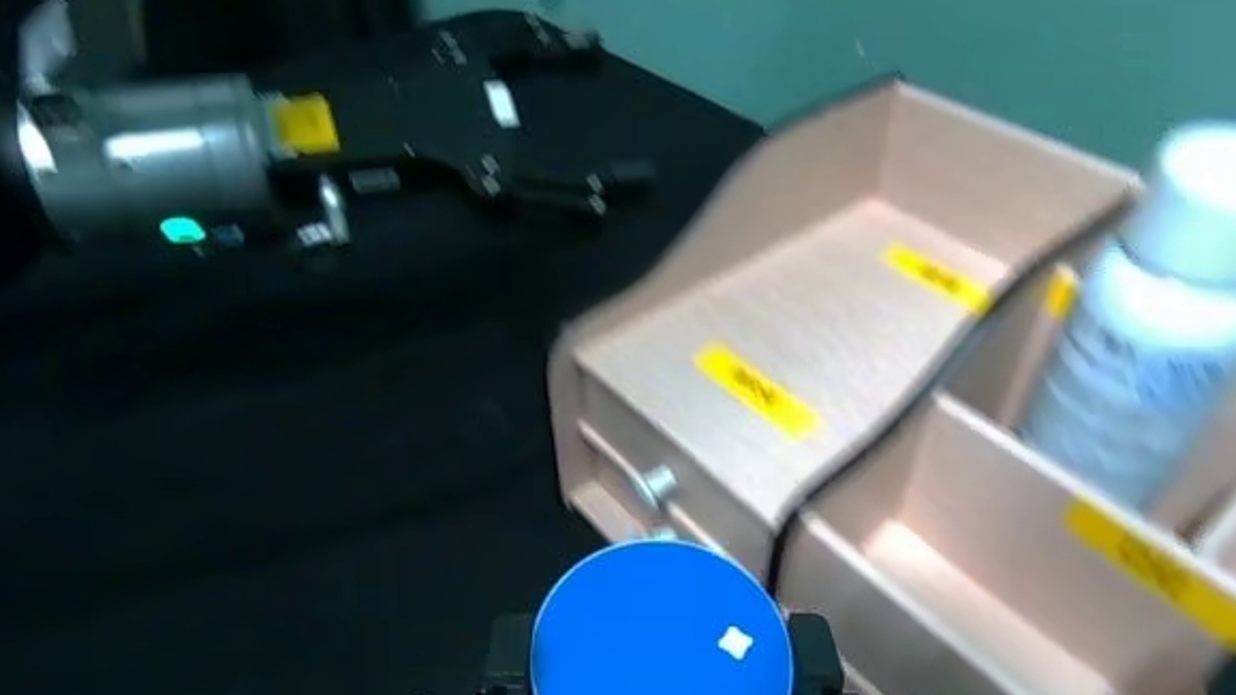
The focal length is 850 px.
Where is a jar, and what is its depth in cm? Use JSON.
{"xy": [663, 670], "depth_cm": 15.2}
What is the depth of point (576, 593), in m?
0.16
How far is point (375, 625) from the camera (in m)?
0.32
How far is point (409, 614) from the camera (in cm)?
32.5
